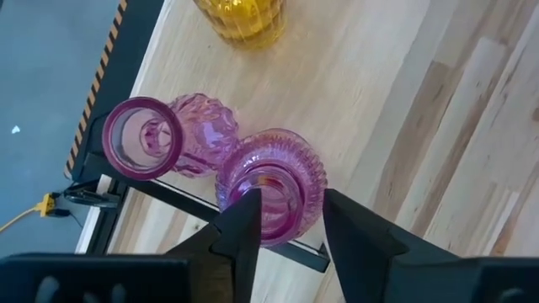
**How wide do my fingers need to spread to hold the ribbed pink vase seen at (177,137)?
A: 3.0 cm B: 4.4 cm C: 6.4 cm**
A

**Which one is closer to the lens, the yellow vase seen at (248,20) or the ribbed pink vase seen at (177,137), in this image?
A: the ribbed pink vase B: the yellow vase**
A

